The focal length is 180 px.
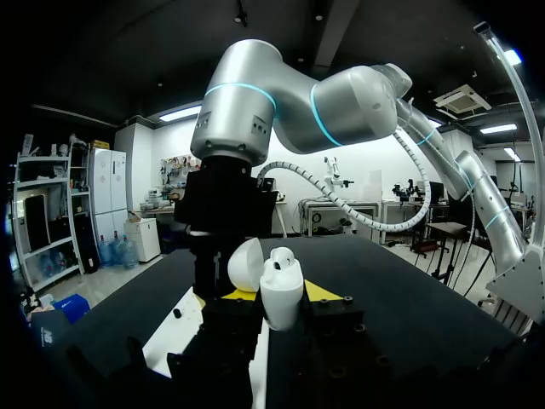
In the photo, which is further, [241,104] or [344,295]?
[344,295]

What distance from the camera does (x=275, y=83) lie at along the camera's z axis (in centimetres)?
17.9

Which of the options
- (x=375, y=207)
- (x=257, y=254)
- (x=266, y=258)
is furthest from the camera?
(x=375, y=207)

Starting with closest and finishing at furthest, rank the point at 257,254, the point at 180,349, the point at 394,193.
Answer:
1. the point at 257,254
2. the point at 180,349
3. the point at 394,193

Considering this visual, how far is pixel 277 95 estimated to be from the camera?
18.9cm

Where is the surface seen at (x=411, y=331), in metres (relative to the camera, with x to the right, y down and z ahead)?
(0.175, 0.161, 0.162)

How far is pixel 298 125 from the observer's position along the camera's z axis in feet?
0.692

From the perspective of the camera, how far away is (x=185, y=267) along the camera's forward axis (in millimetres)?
400

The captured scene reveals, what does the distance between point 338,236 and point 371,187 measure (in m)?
2.492

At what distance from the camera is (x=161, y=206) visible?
261.7 centimetres

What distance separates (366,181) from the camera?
9.781 ft

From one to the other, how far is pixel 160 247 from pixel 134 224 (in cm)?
66.9

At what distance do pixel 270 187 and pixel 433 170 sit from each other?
12.098 ft

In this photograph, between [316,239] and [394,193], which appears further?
[394,193]

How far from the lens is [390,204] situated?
101.81 inches

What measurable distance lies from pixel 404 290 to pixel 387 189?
326.5 cm

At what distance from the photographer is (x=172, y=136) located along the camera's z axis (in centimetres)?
291.7

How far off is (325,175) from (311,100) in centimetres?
290.0

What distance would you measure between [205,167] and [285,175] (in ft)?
9.475

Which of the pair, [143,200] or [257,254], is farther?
[143,200]

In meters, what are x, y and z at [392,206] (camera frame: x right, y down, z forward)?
(2.080, -0.154, 3.027)

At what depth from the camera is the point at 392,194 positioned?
299.5 centimetres

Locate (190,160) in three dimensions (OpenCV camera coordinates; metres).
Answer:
(-1.779, -1.014, 2.935)
